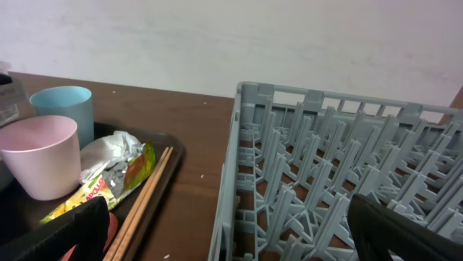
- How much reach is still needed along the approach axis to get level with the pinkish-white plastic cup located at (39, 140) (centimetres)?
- 17.9 centimetres.
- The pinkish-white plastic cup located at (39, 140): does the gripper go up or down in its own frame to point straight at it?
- The gripper should go down.
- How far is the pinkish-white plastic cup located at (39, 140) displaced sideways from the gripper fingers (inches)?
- It's 9.2 inches to the left.
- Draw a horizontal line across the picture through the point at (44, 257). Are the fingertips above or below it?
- In the picture, the fingertips are above the point at (44, 257).
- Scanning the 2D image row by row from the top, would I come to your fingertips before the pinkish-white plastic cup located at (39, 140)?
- No.
